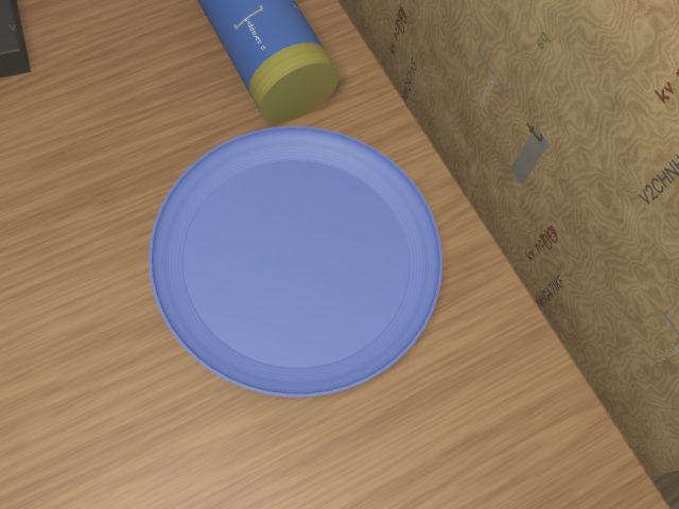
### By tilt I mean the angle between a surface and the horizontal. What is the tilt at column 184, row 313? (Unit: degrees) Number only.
22

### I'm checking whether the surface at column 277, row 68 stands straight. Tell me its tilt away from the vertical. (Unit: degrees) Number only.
63

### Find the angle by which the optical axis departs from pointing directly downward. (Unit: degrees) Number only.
23

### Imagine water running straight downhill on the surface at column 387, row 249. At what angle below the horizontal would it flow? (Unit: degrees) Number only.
0

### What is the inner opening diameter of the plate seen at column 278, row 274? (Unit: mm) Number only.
157

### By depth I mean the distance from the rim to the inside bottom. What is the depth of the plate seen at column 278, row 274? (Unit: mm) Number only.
9

